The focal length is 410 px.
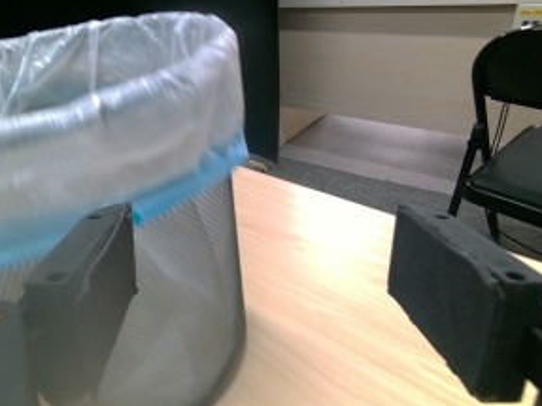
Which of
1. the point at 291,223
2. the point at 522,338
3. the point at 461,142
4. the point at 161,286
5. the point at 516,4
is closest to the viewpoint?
the point at 522,338

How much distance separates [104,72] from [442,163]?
179.2cm

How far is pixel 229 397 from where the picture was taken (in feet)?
1.110

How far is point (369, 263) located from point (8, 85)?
0.385 metres

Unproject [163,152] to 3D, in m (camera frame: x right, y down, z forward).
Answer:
(-0.049, -0.023, 0.181)

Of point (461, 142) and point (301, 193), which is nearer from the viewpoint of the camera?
point (301, 193)

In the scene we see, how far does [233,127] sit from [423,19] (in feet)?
4.831

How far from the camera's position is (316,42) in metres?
1.724

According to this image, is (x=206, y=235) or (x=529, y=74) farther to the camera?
(x=529, y=74)

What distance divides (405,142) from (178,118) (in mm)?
2043

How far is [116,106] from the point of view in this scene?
15.8cm

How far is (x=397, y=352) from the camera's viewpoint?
0.365 m

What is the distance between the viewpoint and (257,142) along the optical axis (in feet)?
5.427

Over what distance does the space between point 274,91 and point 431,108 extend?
590 millimetres

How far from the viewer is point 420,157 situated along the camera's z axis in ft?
6.408

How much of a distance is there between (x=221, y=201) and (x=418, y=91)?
4.988 feet

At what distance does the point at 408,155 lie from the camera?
6.511 feet

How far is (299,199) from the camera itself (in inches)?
22.66

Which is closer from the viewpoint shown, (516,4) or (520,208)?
(520,208)

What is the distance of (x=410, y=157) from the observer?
1963mm

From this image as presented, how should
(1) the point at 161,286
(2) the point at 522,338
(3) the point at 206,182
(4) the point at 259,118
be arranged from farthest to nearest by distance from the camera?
(4) the point at 259,118 > (1) the point at 161,286 > (3) the point at 206,182 > (2) the point at 522,338

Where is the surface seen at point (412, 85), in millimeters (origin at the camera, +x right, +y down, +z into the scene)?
(524, -439, 1601)

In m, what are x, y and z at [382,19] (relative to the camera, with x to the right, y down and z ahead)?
(0.399, -0.665, 1.536)
